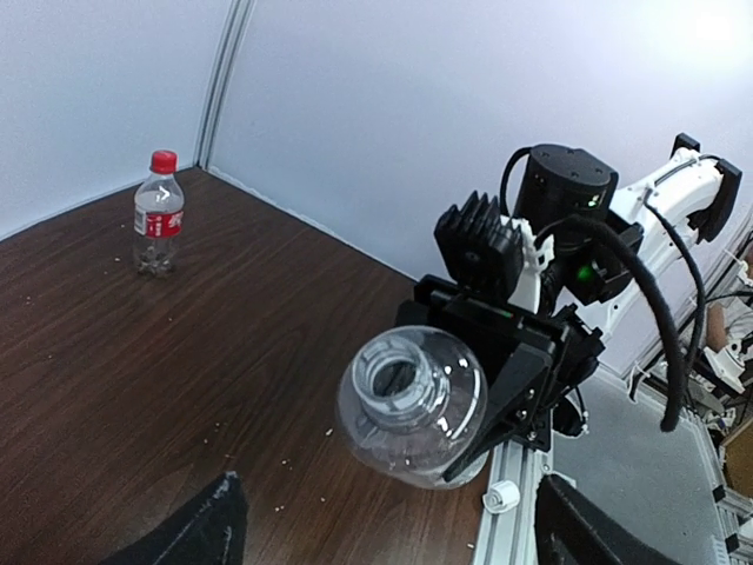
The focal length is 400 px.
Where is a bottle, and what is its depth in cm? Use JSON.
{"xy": [412, 397], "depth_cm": 14.0}
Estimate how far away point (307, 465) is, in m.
0.343
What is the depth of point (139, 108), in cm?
54.1
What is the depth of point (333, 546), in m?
0.287
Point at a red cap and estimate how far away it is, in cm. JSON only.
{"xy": [162, 159], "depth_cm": 37.0}
